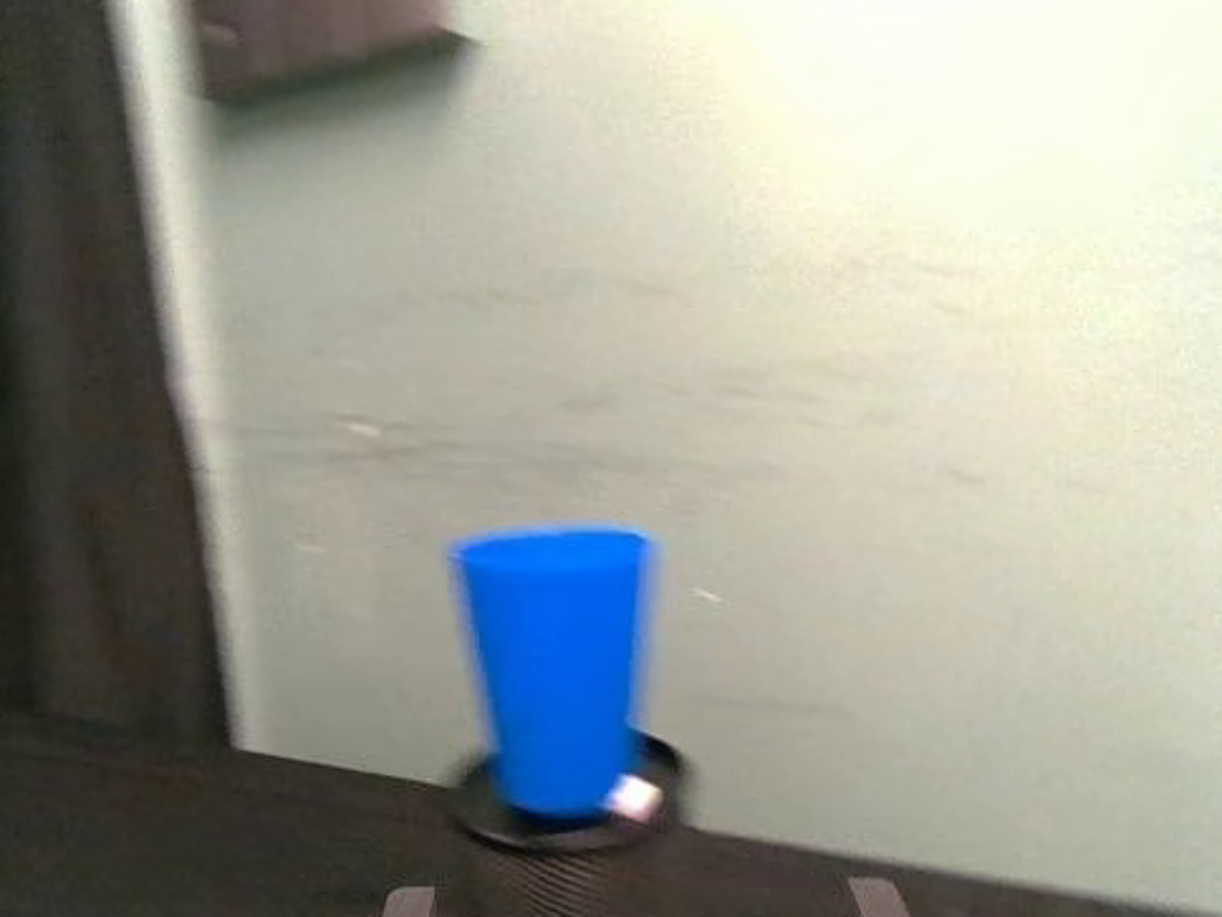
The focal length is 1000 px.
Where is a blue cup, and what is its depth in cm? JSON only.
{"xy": [554, 592], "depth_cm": 28.5}
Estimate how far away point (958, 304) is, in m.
0.665
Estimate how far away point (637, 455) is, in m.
0.798
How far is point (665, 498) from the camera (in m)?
0.797
